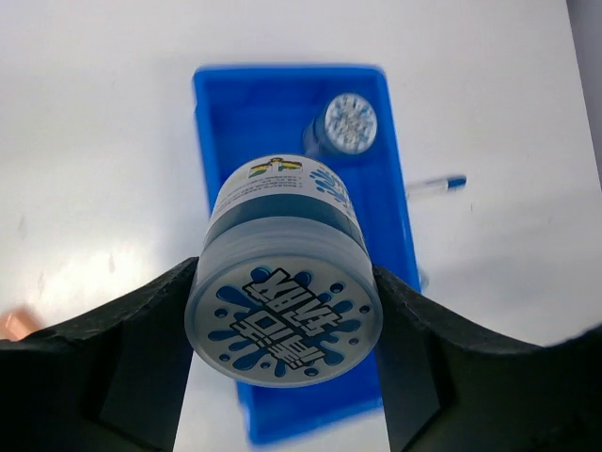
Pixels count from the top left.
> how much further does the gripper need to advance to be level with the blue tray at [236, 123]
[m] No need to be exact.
0.27 m
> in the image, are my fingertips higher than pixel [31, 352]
yes
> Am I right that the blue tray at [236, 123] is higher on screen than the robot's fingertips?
yes
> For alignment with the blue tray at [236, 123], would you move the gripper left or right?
left
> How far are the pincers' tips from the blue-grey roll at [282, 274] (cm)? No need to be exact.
4 cm
